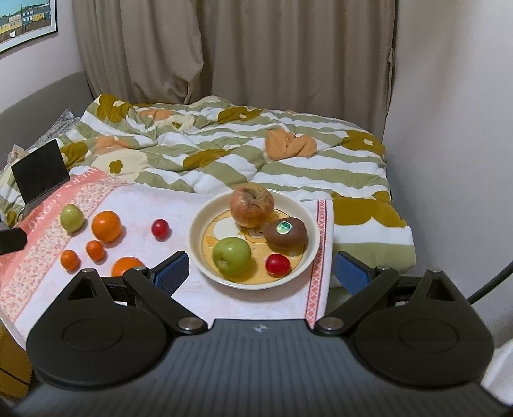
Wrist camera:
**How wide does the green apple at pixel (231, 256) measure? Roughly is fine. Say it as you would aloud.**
five centimetres

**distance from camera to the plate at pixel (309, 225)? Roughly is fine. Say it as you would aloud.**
thirty-eight centimetres

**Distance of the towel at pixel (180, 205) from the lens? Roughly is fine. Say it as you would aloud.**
forty-five centimetres

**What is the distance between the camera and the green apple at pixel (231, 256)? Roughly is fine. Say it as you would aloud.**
thirty centimetres

